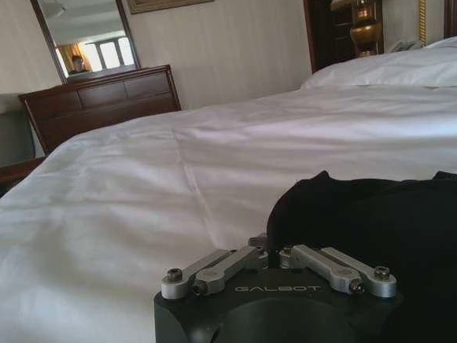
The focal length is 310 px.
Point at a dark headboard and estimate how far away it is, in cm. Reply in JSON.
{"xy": [65, 111], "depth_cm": 245.9}
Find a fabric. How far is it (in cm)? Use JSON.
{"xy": [135, 198], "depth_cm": 44.1}
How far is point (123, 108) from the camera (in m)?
2.591
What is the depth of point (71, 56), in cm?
274.8
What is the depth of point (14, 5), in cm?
256.3
